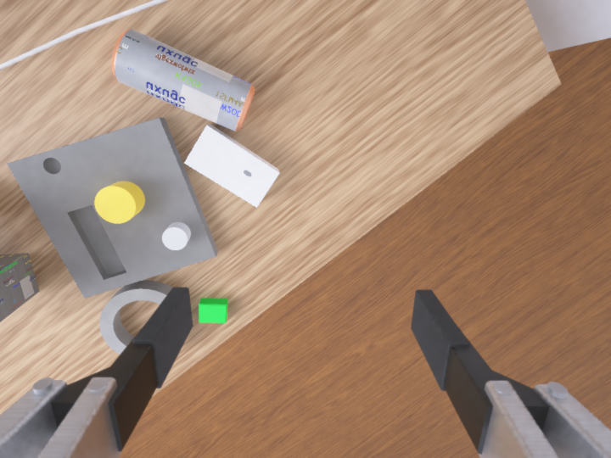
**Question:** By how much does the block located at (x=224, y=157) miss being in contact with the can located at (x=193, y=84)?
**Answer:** 0.5 cm

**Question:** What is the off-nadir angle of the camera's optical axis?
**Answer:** 19 deg

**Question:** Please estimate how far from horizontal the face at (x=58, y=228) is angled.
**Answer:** 0 deg

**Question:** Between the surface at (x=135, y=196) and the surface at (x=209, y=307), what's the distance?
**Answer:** 17.1 cm

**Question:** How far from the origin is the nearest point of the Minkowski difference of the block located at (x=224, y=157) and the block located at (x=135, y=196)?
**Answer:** 0.9 cm

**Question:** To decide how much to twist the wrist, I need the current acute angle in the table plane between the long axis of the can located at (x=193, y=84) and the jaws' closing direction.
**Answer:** 23 deg

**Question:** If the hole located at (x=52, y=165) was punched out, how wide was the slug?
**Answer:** 1.8 cm

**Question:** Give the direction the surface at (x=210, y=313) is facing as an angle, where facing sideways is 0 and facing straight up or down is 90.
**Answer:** 90 deg

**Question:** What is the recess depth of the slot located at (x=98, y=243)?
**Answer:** 1.3 cm

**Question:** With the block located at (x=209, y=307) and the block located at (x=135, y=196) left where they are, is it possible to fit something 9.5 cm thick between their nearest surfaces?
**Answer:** No

